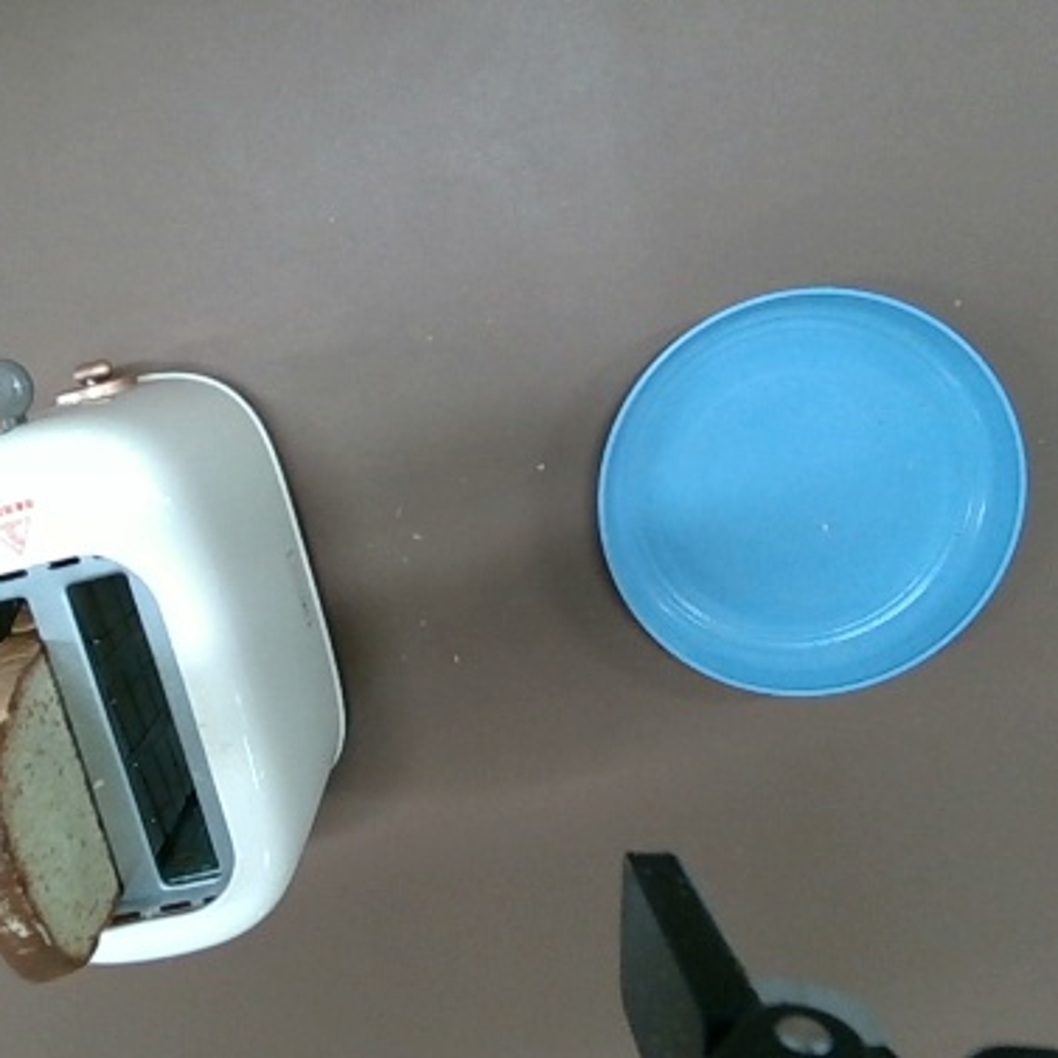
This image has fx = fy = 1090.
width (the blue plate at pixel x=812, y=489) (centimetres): 20.0
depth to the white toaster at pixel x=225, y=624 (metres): 0.419
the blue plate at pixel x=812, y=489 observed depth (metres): 0.533
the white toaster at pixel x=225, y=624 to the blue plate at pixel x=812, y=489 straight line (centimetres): 30.0
